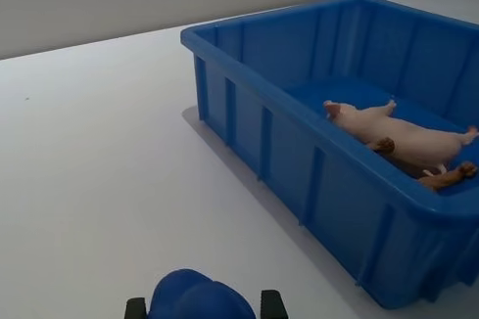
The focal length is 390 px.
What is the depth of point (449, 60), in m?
0.27
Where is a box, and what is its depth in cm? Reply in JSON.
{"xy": [408, 240], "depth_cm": 14.7}
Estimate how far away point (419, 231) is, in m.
0.14
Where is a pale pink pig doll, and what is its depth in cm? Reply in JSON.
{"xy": [428, 149], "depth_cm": 22.0}
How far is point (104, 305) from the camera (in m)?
0.18
